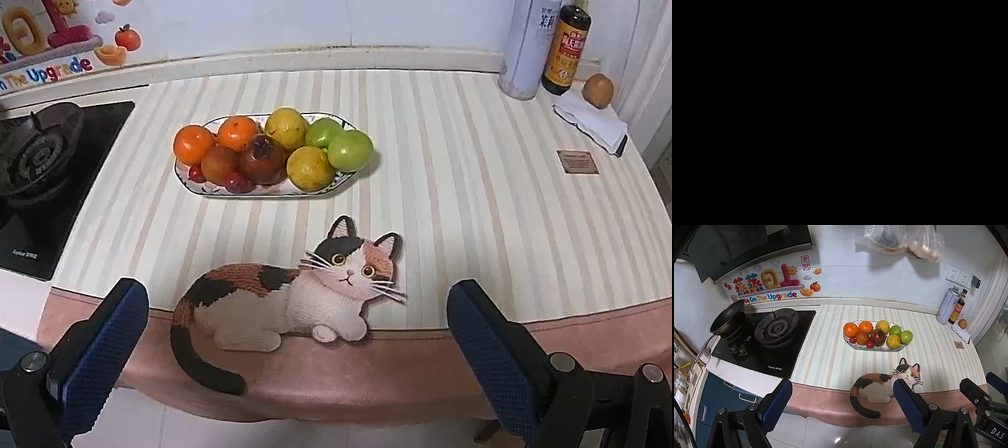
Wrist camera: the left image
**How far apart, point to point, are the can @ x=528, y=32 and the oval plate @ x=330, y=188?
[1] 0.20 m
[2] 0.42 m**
2

